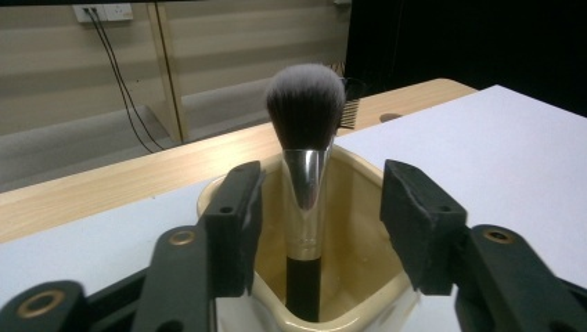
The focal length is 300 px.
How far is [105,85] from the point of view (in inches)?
44.59

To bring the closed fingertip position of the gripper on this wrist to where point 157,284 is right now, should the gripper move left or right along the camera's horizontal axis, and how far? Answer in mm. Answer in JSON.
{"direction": "left", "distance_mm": 34}

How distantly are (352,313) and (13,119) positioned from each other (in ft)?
4.50

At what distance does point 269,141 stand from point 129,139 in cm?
115.5

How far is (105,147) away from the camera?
1267mm

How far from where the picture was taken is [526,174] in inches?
13.11

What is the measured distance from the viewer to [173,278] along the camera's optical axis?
0.178 feet

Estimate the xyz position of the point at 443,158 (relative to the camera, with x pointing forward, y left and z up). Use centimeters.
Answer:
(34.9, -17.4, 0.9)

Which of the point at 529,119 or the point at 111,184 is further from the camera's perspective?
the point at 529,119

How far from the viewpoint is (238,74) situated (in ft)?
4.84

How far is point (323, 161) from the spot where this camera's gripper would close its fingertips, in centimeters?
2.4

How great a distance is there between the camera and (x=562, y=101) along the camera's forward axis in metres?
0.86

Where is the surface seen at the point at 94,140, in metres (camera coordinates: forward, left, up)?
(1.230, 0.822, 0.106)

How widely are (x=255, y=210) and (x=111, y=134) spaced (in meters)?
1.40

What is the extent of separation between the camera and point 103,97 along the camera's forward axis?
1152 mm

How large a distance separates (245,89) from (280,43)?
11.39 inches

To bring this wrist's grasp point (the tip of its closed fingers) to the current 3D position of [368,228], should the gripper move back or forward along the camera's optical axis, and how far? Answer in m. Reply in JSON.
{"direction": "forward", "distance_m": 0.042}

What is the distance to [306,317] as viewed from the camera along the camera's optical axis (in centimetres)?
12.7

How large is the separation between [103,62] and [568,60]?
148.5cm

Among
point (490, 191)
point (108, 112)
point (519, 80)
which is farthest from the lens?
point (108, 112)

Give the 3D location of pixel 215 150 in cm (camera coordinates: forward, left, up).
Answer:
(36.8, 9.7, 2.0)

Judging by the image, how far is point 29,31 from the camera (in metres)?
0.94

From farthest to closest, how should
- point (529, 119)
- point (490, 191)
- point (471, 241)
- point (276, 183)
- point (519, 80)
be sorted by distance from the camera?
point (519, 80)
point (529, 119)
point (490, 191)
point (276, 183)
point (471, 241)

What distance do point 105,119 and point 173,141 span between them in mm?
306

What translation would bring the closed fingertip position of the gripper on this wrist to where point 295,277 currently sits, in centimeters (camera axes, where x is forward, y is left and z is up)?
(1.9, 0.9, -4.2)

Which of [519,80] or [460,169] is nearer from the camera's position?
[460,169]

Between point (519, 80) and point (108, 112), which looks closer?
point (519, 80)
